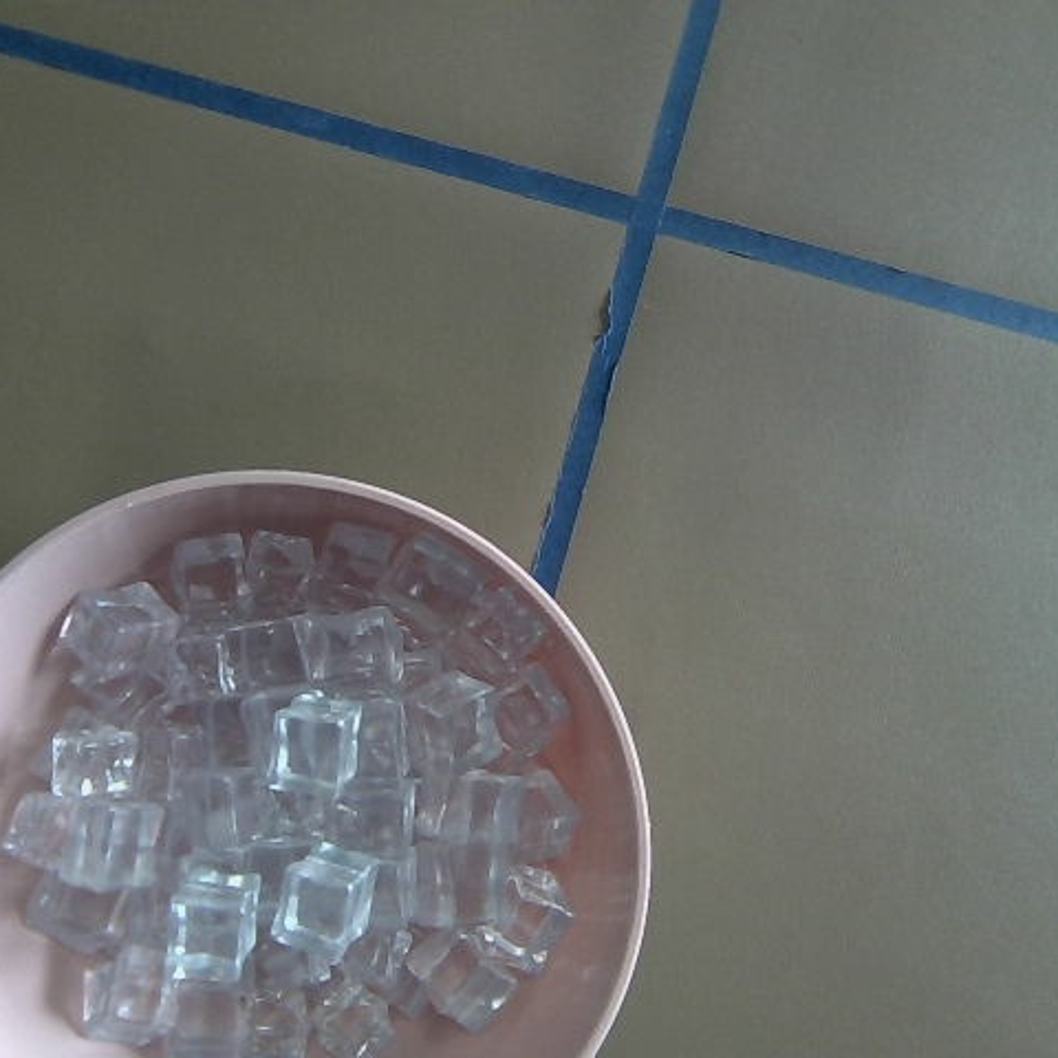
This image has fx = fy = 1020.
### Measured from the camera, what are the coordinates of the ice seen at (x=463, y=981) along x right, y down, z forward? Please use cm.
-1.8, 14.0, 31.2

